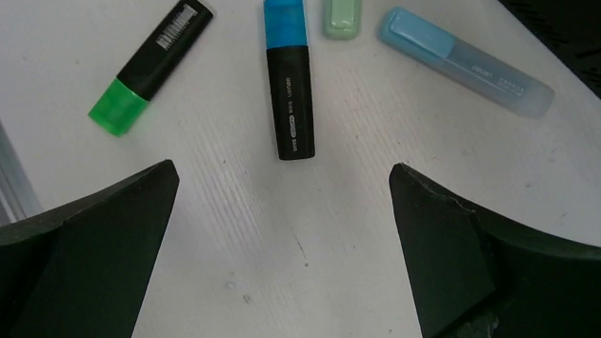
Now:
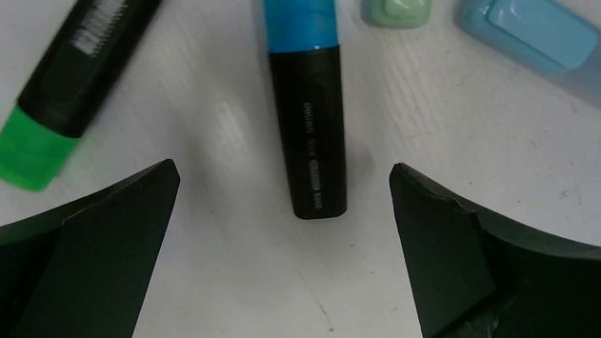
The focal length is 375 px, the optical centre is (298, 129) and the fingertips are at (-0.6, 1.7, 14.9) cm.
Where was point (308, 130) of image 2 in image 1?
[288, 95]
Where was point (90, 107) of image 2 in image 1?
[160, 80]
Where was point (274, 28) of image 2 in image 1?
[270, 34]
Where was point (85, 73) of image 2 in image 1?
[161, 59]
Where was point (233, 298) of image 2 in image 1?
[234, 233]
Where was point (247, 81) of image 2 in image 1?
[253, 72]
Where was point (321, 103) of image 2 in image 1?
[295, 77]
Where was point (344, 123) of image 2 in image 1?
[313, 99]
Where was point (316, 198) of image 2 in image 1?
[293, 143]
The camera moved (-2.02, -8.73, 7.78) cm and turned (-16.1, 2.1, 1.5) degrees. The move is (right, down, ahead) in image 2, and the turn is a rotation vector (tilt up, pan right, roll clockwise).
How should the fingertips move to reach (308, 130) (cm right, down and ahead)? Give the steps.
In image 1: (288, 95)
Lens distortion: small
Without the rotation = (288, 95) rotated by (16.1, -2.1, -1.5) degrees = (271, -17)
Shift in y = -17 - 130 = -147 px
Pixels from centre = -17 - 129 = -146 px
Depth = (focal length * move down - pixels from centre * move ahead) / shift = (375 * (-8.73) - (-146) * 7.78) / (-147) = (-3273.75 - (-1135.88)) / (-147) = -2137.87 / (-147) = 14.5 cm
Right of the camera = (x - centre x) * depth / focal length = (308 - 298) * 14.5 / 375 = 0.4 cm
Down from the camera = (y - centre y) * depth / focal length = (130 - 129) * 14.5 / 375 = 0.0 cm
Offset = (right, down, depth) - fingertips = (0.4, 0.0, 14.5) - (-0.6, 1.7, 14.9) = (1.0, -1.7, -0.4) cm
Would closing now pinch that exact spot? maybe
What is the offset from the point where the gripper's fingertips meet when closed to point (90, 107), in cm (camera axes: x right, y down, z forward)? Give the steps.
In image 1: (160, 80)
Lens distortion: small
Without the rotation = (160, 80) rotated by (16.1, -2.1, -1.5) degrees = (129, -32)
Shift in y = -32 - 107 = -139 px
Pixels from centre = -32 - 129 = -161 px
Depth = (focal length * move down - pixels from centre * move ahead) / shift = (375 * (-8.73) - (-161) * 7.78) / (-139) = (-3273.75 - (-1252.58)) / (-139) = -2021.17 / (-139) = 14.5 cm
Right of the camera = (x - centre x) * depth / focal length = (90 - 298) * 14.5 / 375 = -8.0 cm
Down from the camera = (y - centre y) * depth / focal length = (107 - 129) * 14.5 / 375 = -0.9 cm
Offset = (right, down, depth) - fingertips = (-8.0, -0.9, 14.5) - (-0.6, 1.7, 14.9) = (-7.4, -2.6, -0.4) cm
Would closing now pinch that exact spot? no
